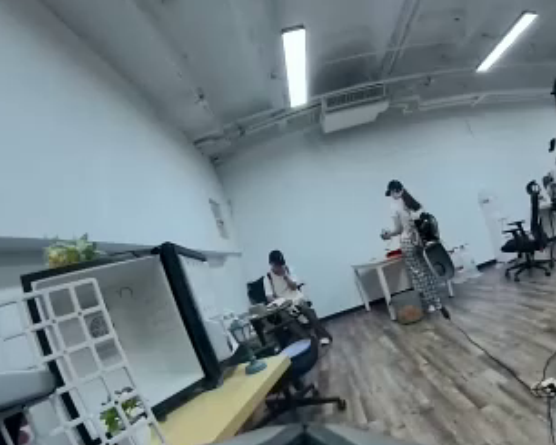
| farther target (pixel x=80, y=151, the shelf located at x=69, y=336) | Pixel x=80, y=151. |
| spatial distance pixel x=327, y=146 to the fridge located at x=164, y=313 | 3.96 metres. |
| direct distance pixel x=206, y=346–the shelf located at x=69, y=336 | 0.42 metres. |
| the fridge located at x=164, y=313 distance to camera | 0.84 metres. |
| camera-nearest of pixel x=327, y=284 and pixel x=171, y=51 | Pixel x=171, y=51. |
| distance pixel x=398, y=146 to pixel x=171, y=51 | 3.40 metres. |
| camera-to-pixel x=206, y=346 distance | 0.78 metres. |
